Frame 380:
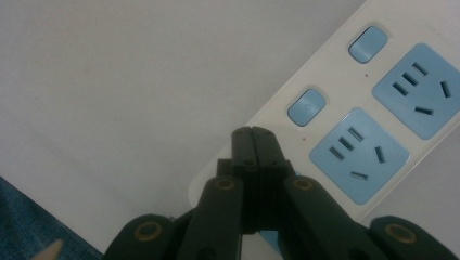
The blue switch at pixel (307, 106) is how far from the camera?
11.3 centimetres
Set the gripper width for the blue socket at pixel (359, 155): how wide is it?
3.4 centimetres
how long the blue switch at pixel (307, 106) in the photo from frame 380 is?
1.8 centimetres
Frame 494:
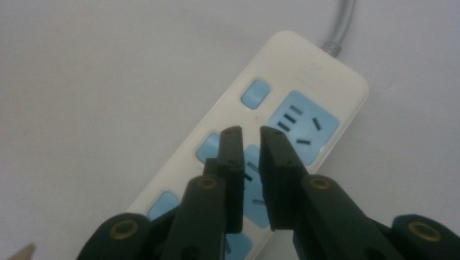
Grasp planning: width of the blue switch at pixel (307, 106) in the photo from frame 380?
1.1 centimetres
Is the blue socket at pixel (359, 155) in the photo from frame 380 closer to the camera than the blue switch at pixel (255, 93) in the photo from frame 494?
yes
